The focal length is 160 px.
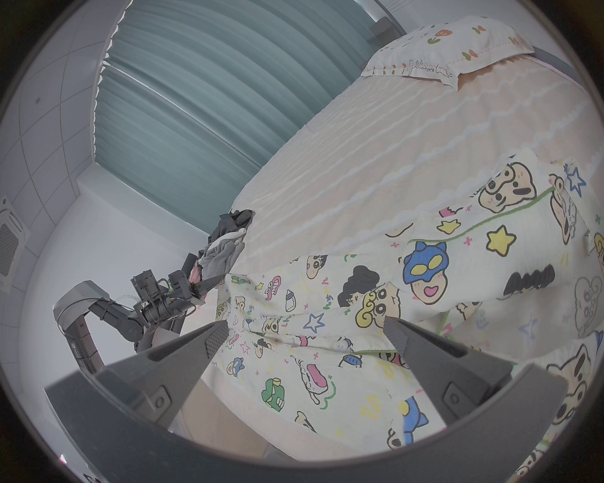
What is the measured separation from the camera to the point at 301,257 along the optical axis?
0.835 feet

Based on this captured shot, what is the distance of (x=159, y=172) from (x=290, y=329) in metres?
2.487

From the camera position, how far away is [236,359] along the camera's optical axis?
25.9 centimetres

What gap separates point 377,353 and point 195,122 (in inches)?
77.66

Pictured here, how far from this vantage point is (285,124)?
1.246 meters

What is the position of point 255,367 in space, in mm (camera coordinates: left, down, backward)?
(74, 202, -217)

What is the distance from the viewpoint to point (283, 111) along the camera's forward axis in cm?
115.0

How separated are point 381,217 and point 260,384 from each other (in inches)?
11.54

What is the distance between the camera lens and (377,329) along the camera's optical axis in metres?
0.122

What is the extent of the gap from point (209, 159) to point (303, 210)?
171.8cm

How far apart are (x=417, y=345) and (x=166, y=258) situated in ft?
9.423

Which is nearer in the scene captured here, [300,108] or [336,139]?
[336,139]

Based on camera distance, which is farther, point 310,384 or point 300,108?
point 300,108

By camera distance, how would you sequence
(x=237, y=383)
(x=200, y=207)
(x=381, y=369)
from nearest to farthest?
(x=381, y=369) < (x=237, y=383) < (x=200, y=207)

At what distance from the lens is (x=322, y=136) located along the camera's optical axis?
1.834 ft

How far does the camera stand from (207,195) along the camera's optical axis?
74.04 inches

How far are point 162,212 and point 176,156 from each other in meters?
1.112

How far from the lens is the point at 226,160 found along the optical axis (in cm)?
152.0

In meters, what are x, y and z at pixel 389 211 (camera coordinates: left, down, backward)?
(-0.114, -0.040, -0.195)

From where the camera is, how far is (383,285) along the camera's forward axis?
134 millimetres

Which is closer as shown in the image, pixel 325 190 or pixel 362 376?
pixel 362 376

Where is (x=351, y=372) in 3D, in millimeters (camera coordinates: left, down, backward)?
(-46, 118, -120)

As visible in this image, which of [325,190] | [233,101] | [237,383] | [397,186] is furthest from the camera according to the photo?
[233,101]
